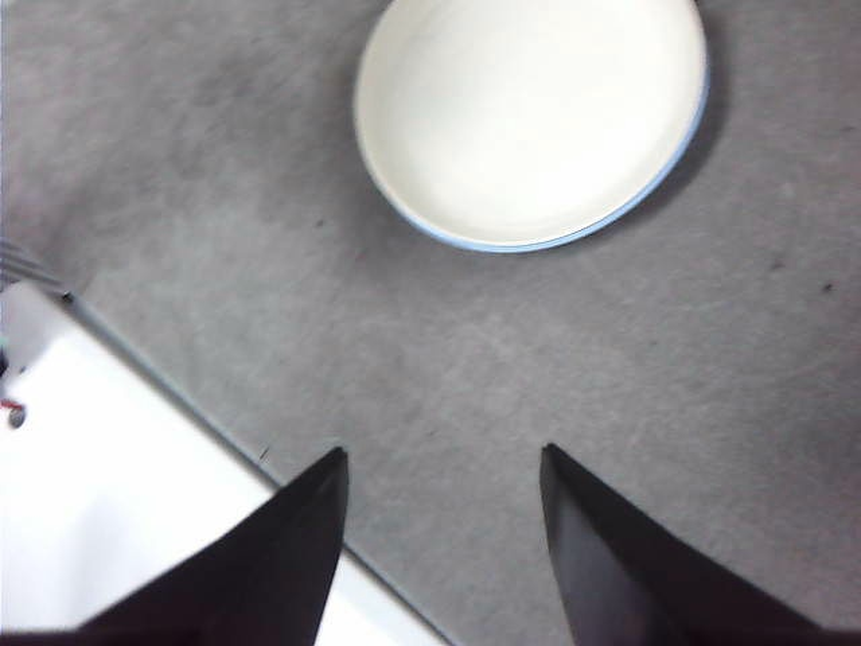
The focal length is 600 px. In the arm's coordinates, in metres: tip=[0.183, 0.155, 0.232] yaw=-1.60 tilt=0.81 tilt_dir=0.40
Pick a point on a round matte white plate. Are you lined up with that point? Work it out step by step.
Round matte white plate: at (518, 121)
Where the gripper would land, going straight down: (603, 512)
Gap right in the picture ~ -0.031 m
Gap up in the picture ~ 0.227 m
Picture right, in the arm's axes = (cos(yaw), sin(yaw)) = (cos(-1.60), sin(-1.60)) = (-0.029, -1.000)
Picture up, in the arm's axes = (-sin(yaw), cos(yaw)) = (1.000, -0.029)
Move = gap right * picture right + gap up * picture up = -0.031 * (-0.029, -1.000) + 0.227 * (1.000, -0.029) = (0.228, 0.024) m
Goal = tip + move = (0.183, 0.155) + (0.228, 0.024) = (0.411, 0.179) m
Distance to move = sqrt(0.228**2 + 0.024**2) = 0.229 m
Lined up (within 0.02 m)? 0.229 >= 0.02, so no
